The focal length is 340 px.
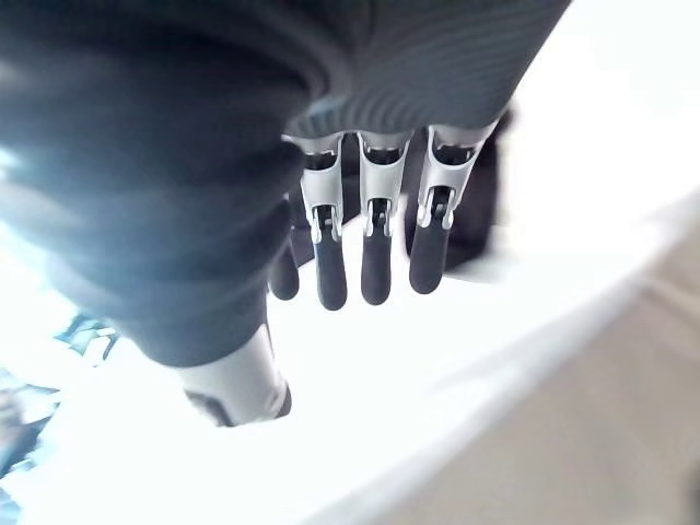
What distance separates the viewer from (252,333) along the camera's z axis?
84mm

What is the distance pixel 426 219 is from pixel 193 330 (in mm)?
110

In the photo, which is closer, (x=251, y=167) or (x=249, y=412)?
(x=251, y=167)

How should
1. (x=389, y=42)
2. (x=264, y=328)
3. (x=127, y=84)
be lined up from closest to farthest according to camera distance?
(x=127, y=84) → (x=389, y=42) → (x=264, y=328)

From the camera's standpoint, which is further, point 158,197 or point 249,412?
point 249,412

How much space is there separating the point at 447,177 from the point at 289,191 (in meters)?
0.085

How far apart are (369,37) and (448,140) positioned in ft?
0.193

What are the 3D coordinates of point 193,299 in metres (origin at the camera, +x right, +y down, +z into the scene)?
(-0.029, 0.004, 0.070)

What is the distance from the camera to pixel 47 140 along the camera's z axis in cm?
4.8

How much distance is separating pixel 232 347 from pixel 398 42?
0.241 feet

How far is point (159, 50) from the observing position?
4.5 centimetres

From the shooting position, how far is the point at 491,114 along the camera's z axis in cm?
9.5

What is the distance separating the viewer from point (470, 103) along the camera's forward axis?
8.9 centimetres

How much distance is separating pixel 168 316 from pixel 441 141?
0.327 feet

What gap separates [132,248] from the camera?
60 millimetres

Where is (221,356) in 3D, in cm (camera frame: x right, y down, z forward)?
(-2.7, 1.8, 8.2)

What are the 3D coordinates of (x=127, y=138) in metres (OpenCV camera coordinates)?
(-0.029, -0.020, 0.049)

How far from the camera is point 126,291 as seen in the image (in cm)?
6.5

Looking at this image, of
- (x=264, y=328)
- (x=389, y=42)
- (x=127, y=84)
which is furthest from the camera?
(x=264, y=328)

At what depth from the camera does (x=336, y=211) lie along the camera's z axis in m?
0.163

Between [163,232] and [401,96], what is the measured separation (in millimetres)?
63

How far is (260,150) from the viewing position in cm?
6.1

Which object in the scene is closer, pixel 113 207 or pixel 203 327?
pixel 113 207
